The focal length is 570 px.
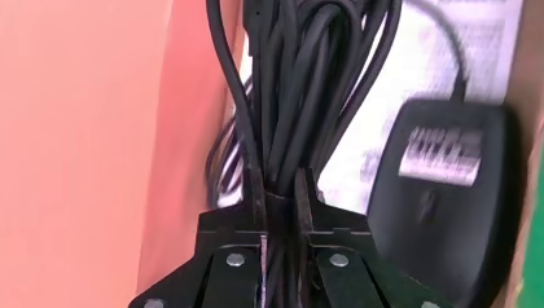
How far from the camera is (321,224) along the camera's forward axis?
138 millimetres

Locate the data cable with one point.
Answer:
(306, 55)

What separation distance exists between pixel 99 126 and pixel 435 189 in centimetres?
18.3

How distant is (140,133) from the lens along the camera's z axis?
296mm

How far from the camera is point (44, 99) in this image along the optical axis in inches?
13.19

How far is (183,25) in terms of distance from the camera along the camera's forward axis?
0.966 ft

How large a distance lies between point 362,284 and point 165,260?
20.7 centimetres

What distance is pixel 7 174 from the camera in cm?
34.8

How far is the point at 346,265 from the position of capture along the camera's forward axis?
12.1cm

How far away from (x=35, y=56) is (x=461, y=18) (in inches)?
9.68

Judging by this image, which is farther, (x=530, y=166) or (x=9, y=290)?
(x=9, y=290)

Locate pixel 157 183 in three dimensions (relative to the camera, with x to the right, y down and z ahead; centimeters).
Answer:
(-6.1, 1.6, 29.5)

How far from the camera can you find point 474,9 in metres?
0.246

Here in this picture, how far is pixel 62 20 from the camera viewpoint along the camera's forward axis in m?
0.331

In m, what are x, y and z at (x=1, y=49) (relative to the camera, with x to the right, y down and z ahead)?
(-0.176, -0.068, 0.361)

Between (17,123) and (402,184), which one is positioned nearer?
(402,184)

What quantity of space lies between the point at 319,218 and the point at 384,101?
137mm

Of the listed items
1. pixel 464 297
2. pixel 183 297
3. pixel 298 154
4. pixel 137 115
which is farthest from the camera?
pixel 137 115
